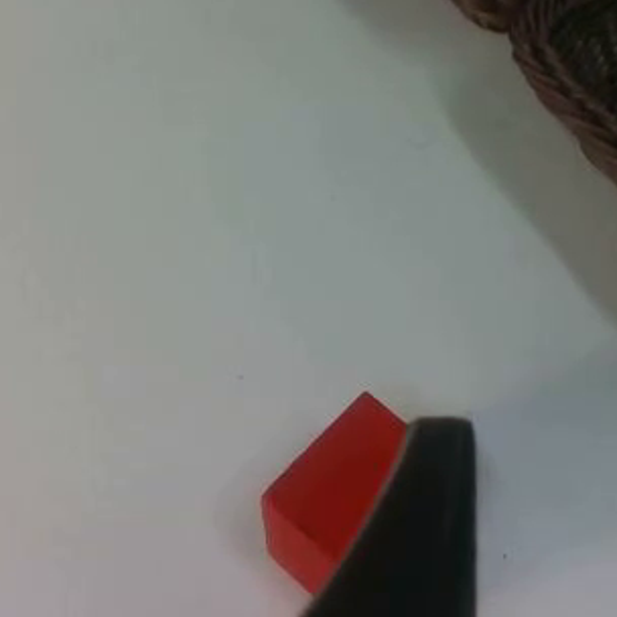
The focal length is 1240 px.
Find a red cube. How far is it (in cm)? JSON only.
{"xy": [321, 500], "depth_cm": 39.2}
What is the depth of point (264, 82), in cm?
57.2
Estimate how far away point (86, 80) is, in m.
0.568
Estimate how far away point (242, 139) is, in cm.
55.0
